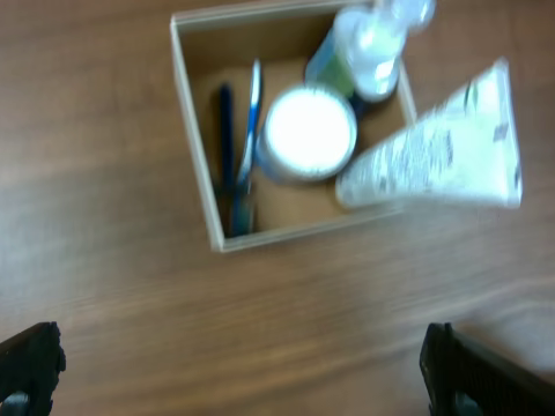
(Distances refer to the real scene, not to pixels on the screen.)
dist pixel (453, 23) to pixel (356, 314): 363 mm
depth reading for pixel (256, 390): 373 mm
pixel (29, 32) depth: 356 mm
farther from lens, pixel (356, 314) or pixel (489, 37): Pixel (489, 37)
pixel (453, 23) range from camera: 468 mm
